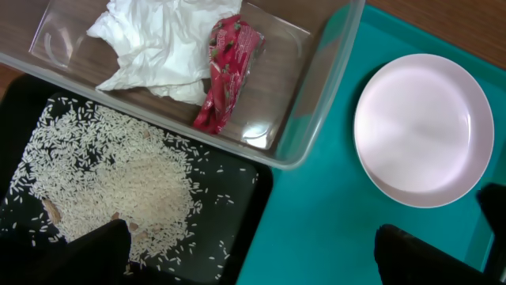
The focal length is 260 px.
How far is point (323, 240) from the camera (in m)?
0.312
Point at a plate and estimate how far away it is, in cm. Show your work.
Pixel: (424, 126)
Edge pixels: (423, 54), (423, 207)
Size in pixels = 207 - 54 = 153 px
Physical size: about 18.8 cm
Depth = focal length * physical size / size in pixels = 260 * 18.8 / 153 = 31.9 cm
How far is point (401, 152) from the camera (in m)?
0.322
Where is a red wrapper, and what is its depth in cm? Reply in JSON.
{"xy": [236, 43], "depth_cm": 26.1}
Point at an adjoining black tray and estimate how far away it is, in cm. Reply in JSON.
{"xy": [227, 221], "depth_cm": 29.9}
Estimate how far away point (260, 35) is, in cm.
27.5
